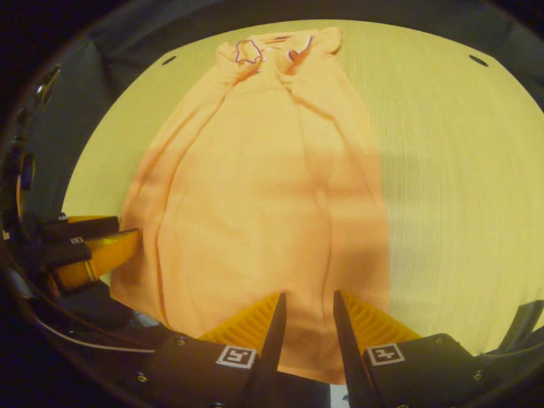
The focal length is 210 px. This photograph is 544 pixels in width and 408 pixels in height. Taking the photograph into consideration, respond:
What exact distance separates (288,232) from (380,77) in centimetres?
25.2

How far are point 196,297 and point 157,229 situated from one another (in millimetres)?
90

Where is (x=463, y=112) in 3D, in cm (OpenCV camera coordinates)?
(22.3, -13.3, 14.7)

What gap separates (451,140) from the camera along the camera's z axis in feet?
0.468

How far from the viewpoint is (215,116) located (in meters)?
0.226

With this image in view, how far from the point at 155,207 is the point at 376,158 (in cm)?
23.0

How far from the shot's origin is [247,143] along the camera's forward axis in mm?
199

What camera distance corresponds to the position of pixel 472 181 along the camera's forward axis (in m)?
0.125

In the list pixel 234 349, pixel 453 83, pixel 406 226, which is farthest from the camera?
pixel 453 83

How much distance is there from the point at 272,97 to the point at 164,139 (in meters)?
0.145

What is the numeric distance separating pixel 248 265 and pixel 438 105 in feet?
0.930

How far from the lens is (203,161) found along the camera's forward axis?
0.206m

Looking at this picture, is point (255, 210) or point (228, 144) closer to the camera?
point (255, 210)

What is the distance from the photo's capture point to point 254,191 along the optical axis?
0.182m

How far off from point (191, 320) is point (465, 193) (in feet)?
0.954

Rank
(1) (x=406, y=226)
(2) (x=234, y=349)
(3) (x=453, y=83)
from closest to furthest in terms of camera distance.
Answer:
(2) (x=234, y=349) < (1) (x=406, y=226) < (3) (x=453, y=83)

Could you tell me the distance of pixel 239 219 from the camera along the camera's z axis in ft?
0.586

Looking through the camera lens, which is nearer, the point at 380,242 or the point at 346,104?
the point at 380,242

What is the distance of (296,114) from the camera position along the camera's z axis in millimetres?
197

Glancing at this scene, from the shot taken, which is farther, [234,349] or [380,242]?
[380,242]

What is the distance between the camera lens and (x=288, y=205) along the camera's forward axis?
0.557 ft

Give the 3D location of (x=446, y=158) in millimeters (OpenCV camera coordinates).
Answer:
(160, -51, 140)

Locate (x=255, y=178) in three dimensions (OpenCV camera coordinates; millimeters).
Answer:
(-15, -26, 186)
